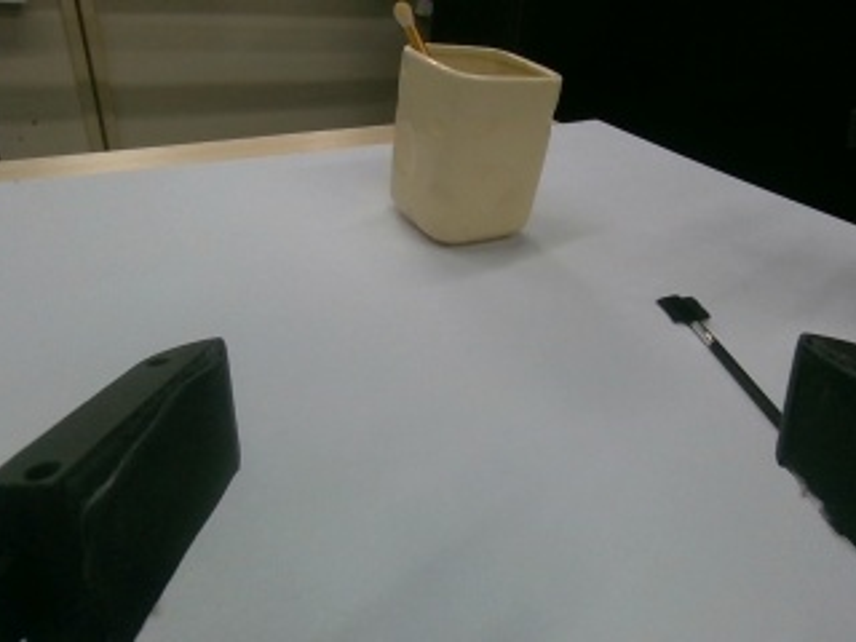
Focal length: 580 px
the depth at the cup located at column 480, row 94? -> 32.7 cm
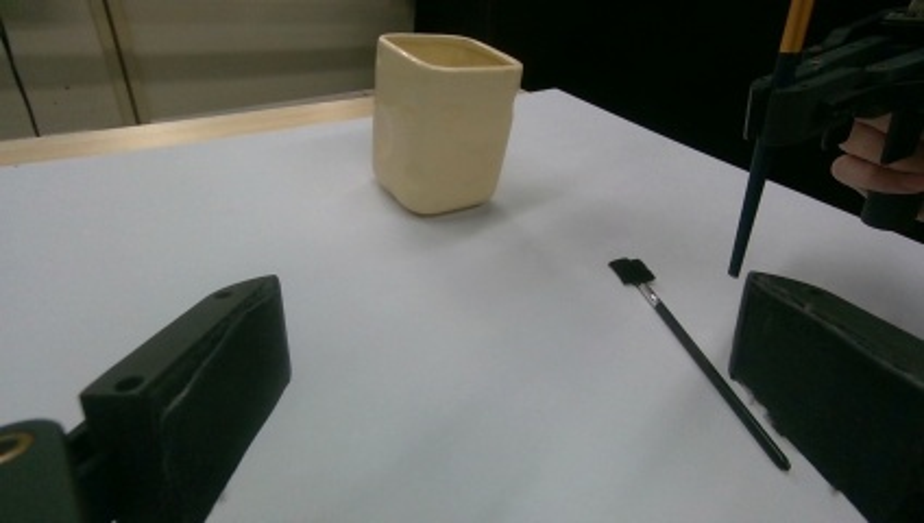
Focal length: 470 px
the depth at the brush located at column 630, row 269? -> 33.7 cm
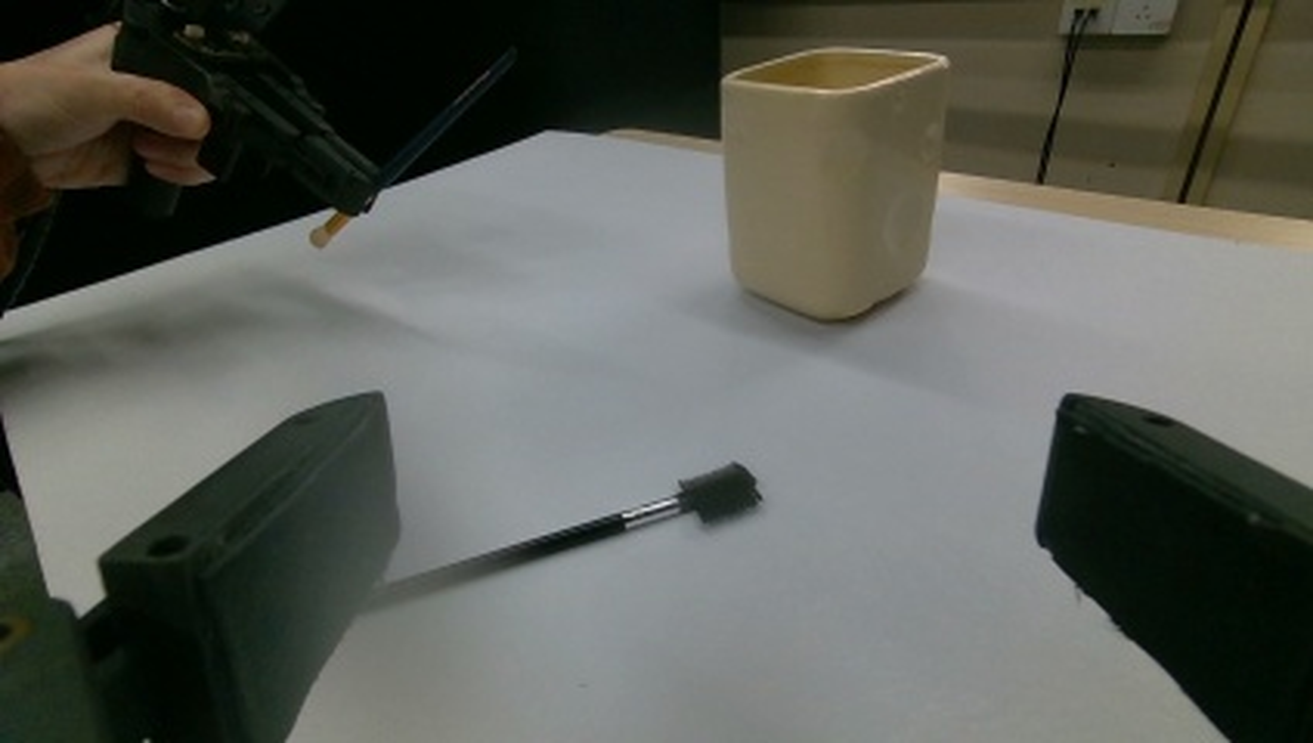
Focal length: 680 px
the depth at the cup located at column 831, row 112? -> 26.8 cm
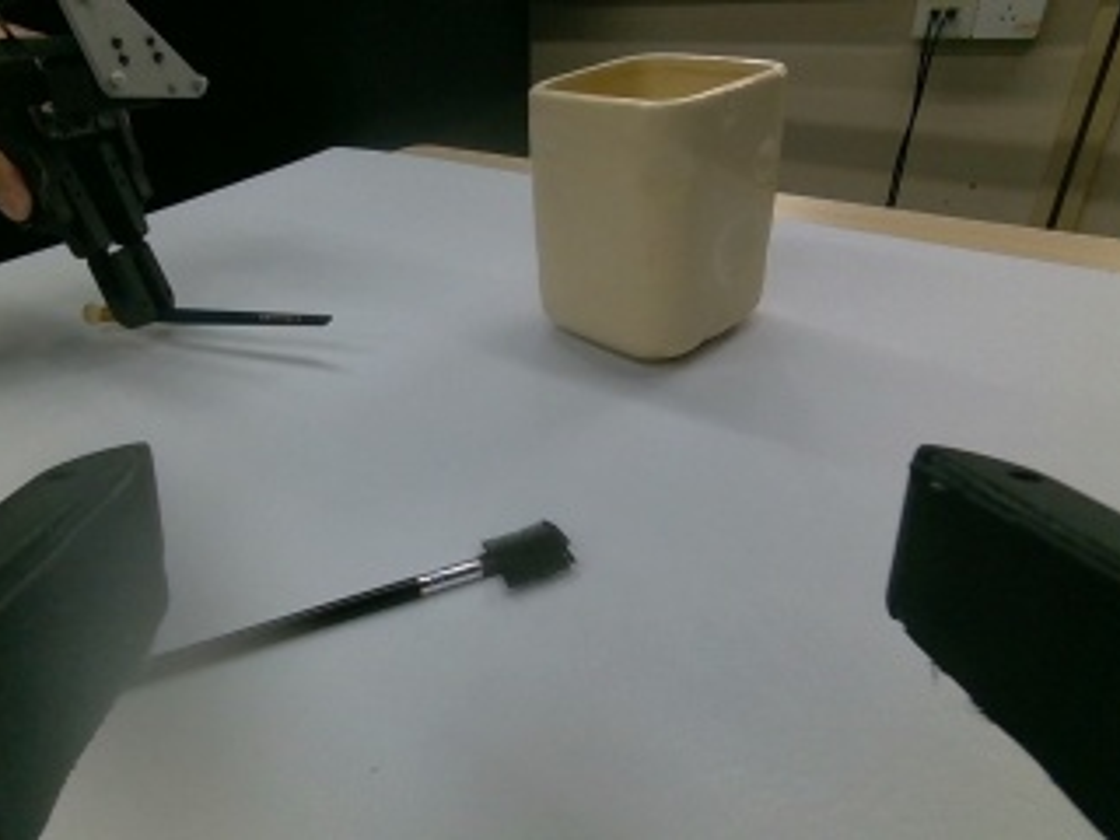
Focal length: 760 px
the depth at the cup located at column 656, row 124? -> 26.8 cm
